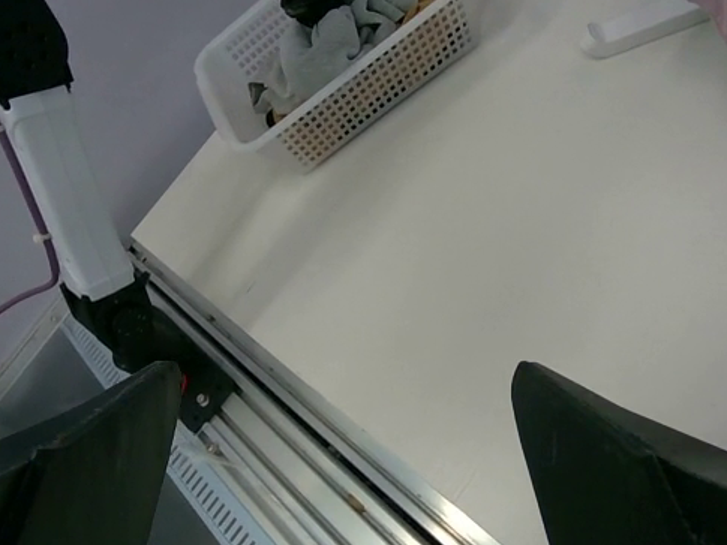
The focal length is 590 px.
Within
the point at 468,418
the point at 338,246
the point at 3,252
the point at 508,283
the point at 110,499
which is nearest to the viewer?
the point at 110,499

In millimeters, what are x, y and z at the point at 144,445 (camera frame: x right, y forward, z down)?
(-46, 121, 36)

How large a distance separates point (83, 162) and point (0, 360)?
501mm

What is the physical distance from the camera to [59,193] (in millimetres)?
504

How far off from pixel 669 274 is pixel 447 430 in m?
0.220

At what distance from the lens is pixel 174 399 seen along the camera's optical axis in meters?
0.144

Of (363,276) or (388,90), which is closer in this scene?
(363,276)

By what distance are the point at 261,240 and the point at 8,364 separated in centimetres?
45.3

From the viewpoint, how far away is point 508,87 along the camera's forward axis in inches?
25.80

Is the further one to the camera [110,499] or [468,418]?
[468,418]

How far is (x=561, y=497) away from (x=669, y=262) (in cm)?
42.2

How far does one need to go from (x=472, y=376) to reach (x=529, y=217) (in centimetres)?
16.4

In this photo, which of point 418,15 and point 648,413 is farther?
point 418,15

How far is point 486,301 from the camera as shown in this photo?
0.538 meters

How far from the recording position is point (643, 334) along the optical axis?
0.460 meters

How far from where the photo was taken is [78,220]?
0.524m

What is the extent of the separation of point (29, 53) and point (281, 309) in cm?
33.6

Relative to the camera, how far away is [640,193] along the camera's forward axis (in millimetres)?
520

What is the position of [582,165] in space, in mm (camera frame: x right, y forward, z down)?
(207, 562, -101)

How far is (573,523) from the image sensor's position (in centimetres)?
10.8

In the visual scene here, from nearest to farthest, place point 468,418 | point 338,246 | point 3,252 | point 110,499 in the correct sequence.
point 110,499
point 468,418
point 338,246
point 3,252

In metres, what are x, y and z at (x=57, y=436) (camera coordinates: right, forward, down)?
(-0.049, 0.092, 0.026)

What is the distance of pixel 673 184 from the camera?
51.0cm
